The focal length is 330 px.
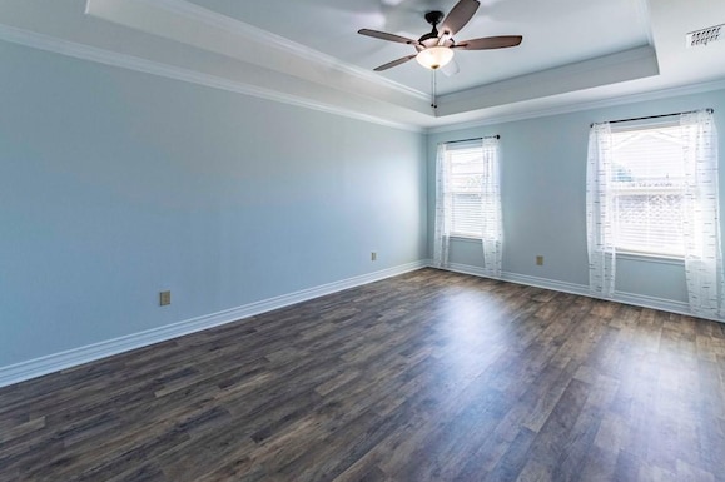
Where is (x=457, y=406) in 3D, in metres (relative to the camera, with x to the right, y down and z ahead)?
(0.60, 1.04, 2.09)

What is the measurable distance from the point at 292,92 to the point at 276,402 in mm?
3120

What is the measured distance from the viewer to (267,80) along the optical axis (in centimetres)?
336

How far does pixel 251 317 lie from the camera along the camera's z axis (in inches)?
145

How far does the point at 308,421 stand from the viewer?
1.99 metres

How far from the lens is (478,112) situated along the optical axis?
4504 mm

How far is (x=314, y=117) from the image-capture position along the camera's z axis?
420 cm

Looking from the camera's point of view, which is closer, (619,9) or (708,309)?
(619,9)

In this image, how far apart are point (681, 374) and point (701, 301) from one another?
5.29 ft

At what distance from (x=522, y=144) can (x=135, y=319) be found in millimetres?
5045

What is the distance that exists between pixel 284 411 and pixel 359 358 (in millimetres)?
785

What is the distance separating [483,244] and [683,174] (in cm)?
239

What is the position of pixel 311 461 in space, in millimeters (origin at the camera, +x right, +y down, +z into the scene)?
(-254, 1104, 1687)

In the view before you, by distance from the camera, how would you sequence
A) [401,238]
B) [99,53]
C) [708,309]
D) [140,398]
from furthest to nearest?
1. [401,238]
2. [708,309]
3. [99,53]
4. [140,398]

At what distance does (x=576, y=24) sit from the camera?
2.75m

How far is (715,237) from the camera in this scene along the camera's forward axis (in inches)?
128

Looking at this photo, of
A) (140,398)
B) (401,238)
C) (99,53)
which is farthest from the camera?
(401,238)

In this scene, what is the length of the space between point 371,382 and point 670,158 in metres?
3.99

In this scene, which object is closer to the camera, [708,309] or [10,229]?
[10,229]

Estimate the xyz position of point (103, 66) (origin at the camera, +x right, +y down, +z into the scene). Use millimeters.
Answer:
(-2080, -1402, 2732)

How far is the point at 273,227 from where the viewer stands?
390 centimetres

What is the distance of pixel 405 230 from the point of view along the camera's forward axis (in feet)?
18.4

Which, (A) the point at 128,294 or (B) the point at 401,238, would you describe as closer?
(A) the point at 128,294
